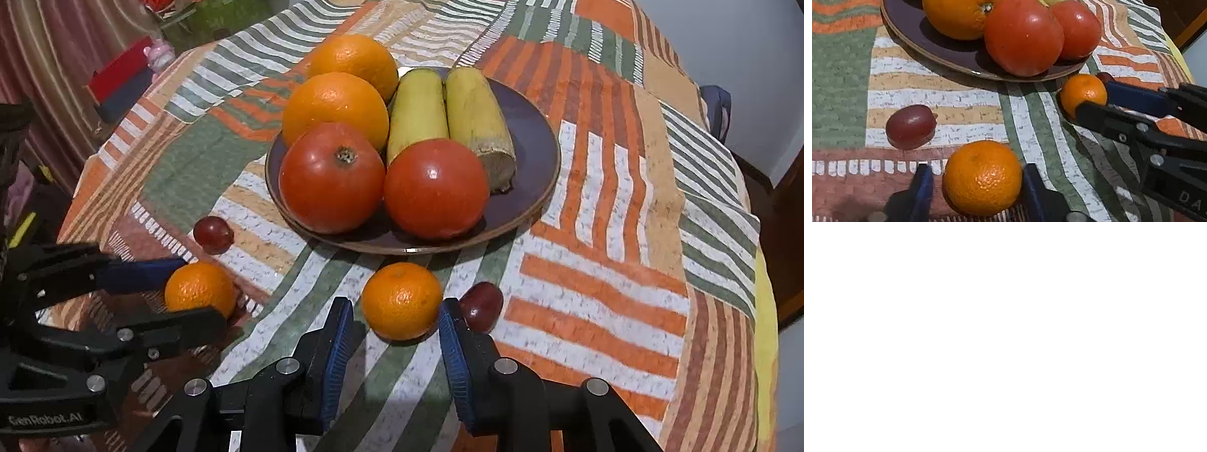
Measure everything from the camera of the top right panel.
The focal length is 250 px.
### Give your best guess for how wide the mandarin seen at (982, 178) is.
(A) 3.7 centimeters
(B) 2.6 centimeters
A

